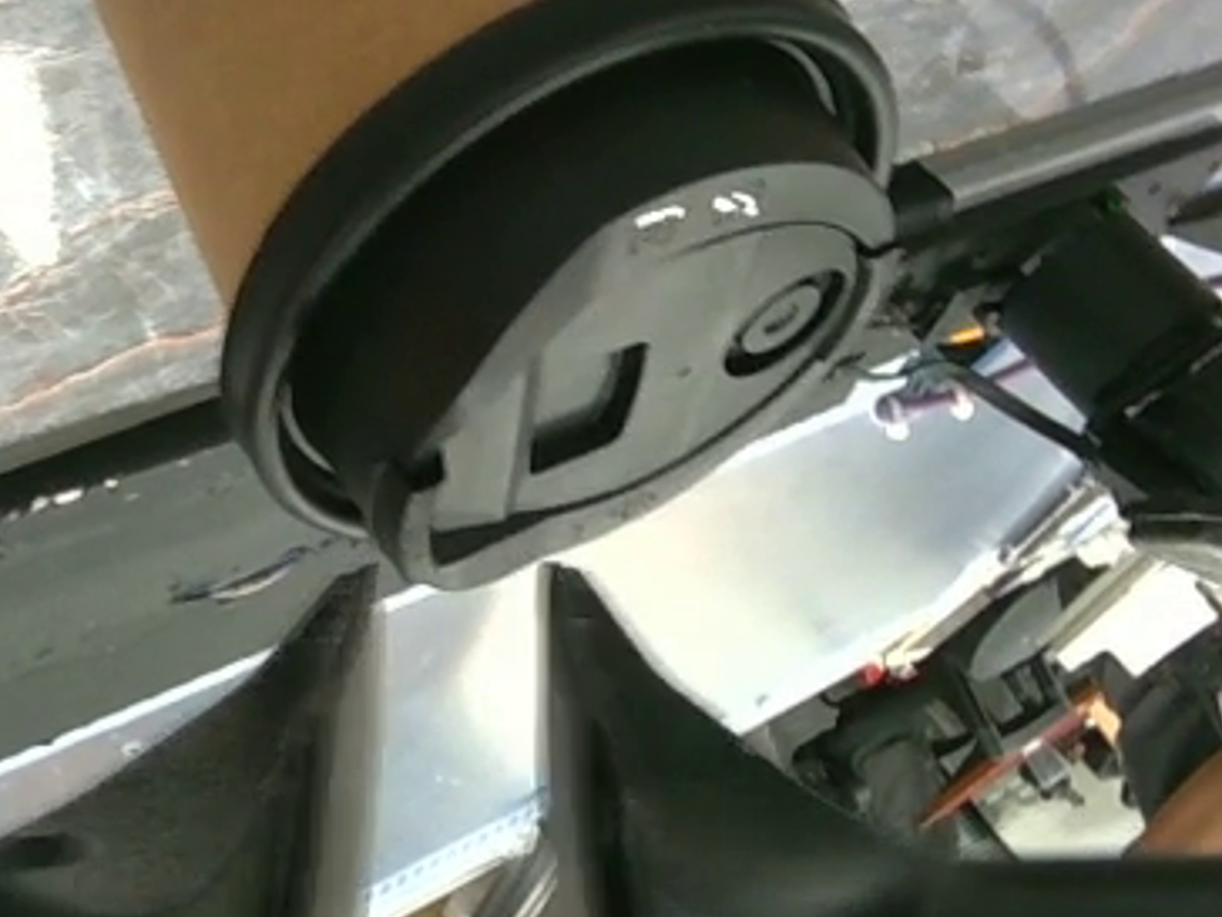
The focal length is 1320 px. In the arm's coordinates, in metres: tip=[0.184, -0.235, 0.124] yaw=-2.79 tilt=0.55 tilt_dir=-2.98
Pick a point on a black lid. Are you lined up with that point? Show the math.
Black lid: pixel (491, 347)
Spot straight below the gripper: (424, 546)
Error right in the image ≈ 0.008 m
Error up in the image ≈ 0.033 m
Image right, in the arm's axes = (cos(yaw), sin(yaw)) = (cos(-2.79), sin(-2.79)) = (-0.939, -0.344)
Image up, in the arm's axes = (-sin(yaw), cos(yaw)) = (0.344, -0.939)
Move = error right × image right + error up × image up = 0.008 × (-0.939, -0.344) + 0.033 × (0.344, -0.939) = (0.004, -0.034) m
Goal = tip + move = (0.184, -0.235) + (0.004, -0.034) = (0.188, -0.269) m
Length of the move = √(0.004² + (-0.034)²) = 0.034 m
Lined up (within 0.02 m)? 0.034 ≥ 0.02, so no
